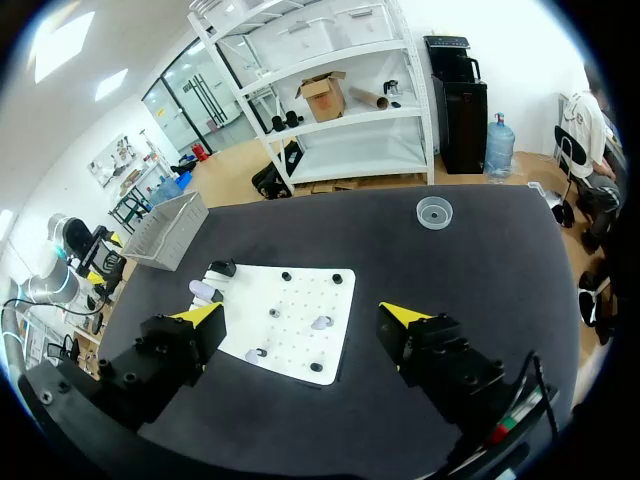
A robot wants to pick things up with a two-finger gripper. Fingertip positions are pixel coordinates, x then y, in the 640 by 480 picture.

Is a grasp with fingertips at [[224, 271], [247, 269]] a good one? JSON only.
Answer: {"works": false, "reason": "finger_hits_object"}

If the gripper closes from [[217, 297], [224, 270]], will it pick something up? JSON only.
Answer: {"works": false, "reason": "finger_hits_object"}

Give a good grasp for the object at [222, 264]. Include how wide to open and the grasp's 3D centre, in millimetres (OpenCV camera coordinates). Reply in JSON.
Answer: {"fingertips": [[216, 281], [226, 260]], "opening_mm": 49, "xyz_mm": [-165, 72, 379]}

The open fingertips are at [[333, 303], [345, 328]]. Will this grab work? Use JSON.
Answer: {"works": false, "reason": "misses"}

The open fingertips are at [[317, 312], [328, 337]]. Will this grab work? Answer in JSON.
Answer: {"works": true}

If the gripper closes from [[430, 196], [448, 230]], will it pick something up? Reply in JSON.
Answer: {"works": true}

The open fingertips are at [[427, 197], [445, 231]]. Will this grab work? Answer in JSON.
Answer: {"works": true}

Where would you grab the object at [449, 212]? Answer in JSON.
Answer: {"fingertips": [[410, 210], [458, 216]]}

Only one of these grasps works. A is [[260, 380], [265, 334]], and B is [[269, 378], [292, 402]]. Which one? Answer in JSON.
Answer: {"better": "A", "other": "misses"}

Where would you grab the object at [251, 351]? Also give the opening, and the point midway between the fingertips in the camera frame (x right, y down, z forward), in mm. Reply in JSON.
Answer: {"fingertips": [[252, 345], [270, 369]], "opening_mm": 45, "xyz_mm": [-61, 163, 240]}

